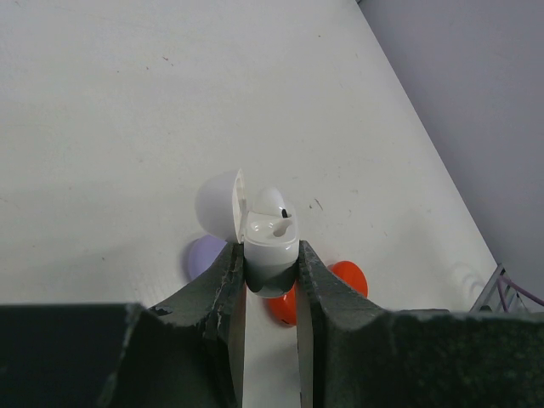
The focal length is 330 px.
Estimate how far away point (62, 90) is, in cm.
23.8
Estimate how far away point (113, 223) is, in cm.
22.4
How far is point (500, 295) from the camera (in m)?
0.638
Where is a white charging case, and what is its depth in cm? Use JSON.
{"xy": [267, 229], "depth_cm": 12.3}
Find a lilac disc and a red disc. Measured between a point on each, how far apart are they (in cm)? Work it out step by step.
Lilac disc: pixel (205, 251), depth ≈ 24.1 cm
Red disc: pixel (344, 269), depth ≈ 33.4 cm
Difference in the image plane ≈ 12.5 cm
Depth difference = 33.4 - 24.1 = 9.3 cm
Total distance = sqrt(difference in the image plane^2 + depth difference^2) = sqrt(12.5^2 + 9.3^2) = 15.6 cm
